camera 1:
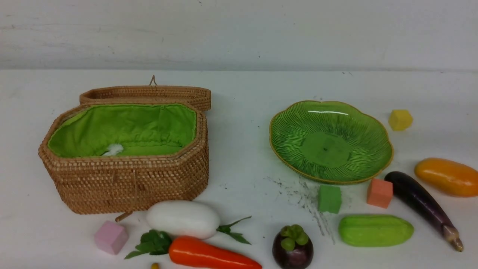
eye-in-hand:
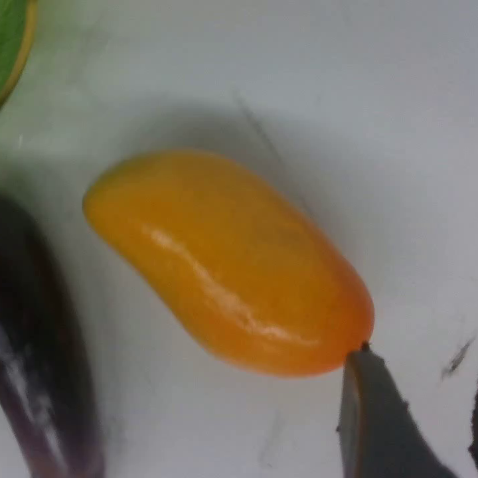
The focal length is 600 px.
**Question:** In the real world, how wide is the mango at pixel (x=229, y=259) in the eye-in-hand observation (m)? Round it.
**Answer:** 0.06

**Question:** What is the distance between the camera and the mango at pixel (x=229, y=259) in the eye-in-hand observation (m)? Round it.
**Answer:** 0.22

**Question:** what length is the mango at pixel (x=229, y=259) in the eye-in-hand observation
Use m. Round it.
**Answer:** 0.11

